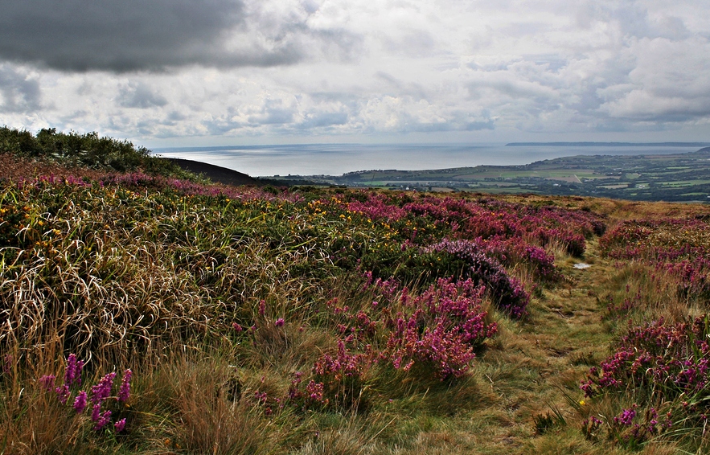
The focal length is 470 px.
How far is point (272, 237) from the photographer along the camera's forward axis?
7325 mm

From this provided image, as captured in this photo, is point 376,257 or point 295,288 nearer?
point 295,288

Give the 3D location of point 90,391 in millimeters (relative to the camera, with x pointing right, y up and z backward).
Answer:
(-1951, -1214, -3504)

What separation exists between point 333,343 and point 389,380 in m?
0.82

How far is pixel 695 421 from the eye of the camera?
11.6 ft

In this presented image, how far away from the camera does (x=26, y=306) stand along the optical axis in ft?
13.4

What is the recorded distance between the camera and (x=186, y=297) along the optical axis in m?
5.05

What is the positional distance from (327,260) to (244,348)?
8.15 feet

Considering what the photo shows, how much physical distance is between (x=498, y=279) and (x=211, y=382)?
16.3 ft

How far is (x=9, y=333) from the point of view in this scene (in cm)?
392

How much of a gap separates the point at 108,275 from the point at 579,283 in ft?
27.2

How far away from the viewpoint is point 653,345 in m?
4.75

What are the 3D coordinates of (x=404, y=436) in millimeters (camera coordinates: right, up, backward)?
(385, -1615, -3601)

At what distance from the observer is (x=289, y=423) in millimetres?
3575

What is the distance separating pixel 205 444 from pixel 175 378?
0.78 m

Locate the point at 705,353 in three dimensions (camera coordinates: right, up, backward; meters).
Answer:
(3.16, -1.13, -4.15)

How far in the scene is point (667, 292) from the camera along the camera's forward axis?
23.1 ft

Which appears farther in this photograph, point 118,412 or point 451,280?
point 451,280

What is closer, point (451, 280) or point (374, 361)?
point (374, 361)

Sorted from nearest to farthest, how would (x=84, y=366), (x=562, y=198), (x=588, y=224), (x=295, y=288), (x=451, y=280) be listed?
(x=84, y=366) → (x=295, y=288) → (x=451, y=280) → (x=588, y=224) → (x=562, y=198)

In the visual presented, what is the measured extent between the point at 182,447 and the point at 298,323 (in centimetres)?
206

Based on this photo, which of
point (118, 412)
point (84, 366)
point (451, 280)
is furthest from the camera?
point (451, 280)

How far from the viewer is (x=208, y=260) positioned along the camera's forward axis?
6147 mm
